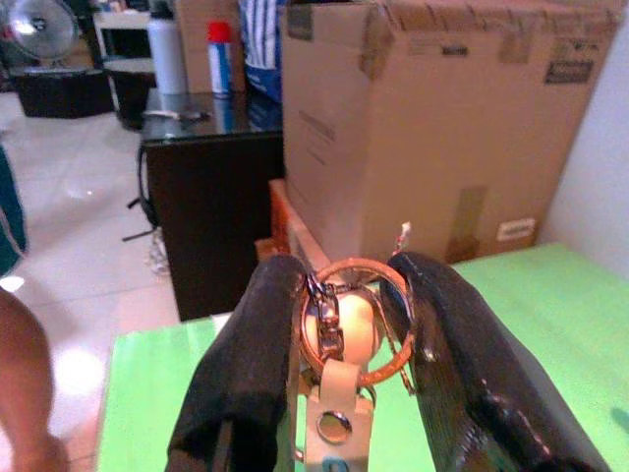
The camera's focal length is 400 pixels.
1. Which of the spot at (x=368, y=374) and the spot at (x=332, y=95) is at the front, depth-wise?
the spot at (x=368, y=374)
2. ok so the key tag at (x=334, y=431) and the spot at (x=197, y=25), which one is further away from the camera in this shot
the spot at (x=197, y=25)
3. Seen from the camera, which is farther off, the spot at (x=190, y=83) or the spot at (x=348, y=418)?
the spot at (x=190, y=83)
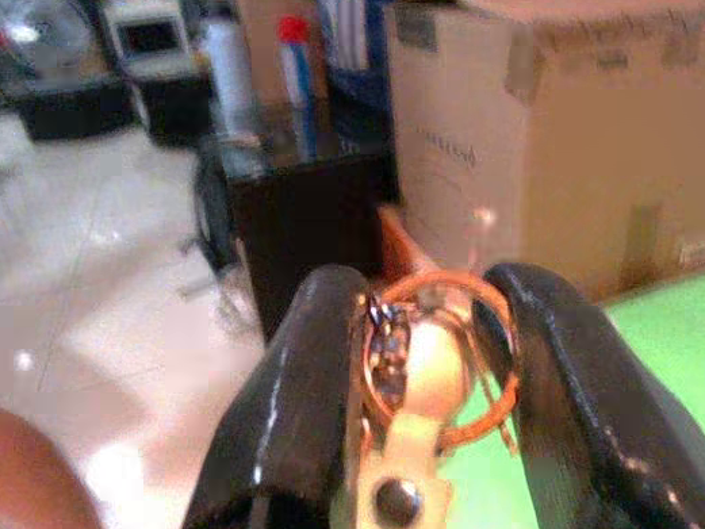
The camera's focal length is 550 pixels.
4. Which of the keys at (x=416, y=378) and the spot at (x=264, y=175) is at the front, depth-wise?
the keys at (x=416, y=378)
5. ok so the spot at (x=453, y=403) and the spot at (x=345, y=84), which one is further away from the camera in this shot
the spot at (x=345, y=84)
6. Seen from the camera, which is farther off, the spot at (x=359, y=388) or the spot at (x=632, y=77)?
the spot at (x=632, y=77)
